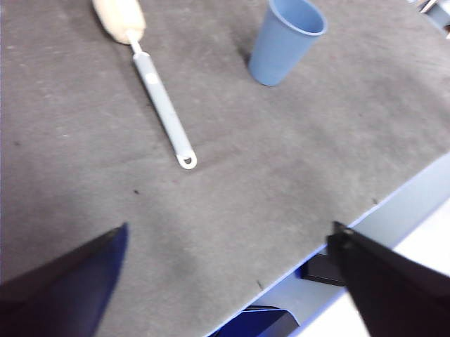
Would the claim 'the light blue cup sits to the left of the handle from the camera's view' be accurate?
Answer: No.
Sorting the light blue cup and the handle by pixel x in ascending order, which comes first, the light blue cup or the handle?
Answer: The handle.
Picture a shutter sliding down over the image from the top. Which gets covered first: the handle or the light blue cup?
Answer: The light blue cup.
